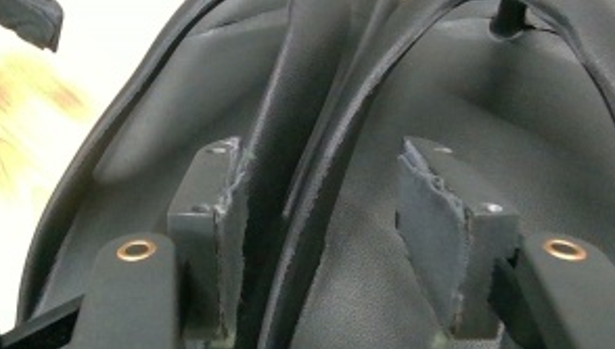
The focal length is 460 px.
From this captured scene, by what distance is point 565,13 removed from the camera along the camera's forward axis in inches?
4.06

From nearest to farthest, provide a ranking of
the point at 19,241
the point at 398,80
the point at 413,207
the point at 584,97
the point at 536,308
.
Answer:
1. the point at 536,308
2. the point at 413,207
3. the point at 584,97
4. the point at 398,80
5. the point at 19,241

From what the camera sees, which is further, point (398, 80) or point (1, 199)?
point (1, 199)

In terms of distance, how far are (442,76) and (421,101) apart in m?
0.013

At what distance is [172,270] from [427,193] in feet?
0.158

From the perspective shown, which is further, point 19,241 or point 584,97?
point 19,241

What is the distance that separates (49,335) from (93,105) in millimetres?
214

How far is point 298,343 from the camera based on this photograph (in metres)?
0.147

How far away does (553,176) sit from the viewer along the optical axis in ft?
0.472

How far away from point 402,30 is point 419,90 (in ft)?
0.124

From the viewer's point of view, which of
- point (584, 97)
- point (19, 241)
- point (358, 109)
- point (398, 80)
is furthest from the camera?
point (19, 241)

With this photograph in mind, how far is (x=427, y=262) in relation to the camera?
0.088m

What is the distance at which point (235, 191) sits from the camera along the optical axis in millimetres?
81

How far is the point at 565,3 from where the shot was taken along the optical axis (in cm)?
10.6

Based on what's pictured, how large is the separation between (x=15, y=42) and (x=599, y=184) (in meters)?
0.353

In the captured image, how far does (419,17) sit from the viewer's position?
0.144 m

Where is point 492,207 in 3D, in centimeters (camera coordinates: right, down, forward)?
(2.9, 0.5, 7.4)

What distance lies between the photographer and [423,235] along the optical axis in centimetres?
9.0

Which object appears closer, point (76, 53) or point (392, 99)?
point (392, 99)

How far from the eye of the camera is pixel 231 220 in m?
0.077

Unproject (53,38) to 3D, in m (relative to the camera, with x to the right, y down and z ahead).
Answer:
(-0.117, -0.063, 0.200)

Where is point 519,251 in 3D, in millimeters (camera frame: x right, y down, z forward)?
(33, 12, 73)

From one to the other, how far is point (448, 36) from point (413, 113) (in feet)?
0.123
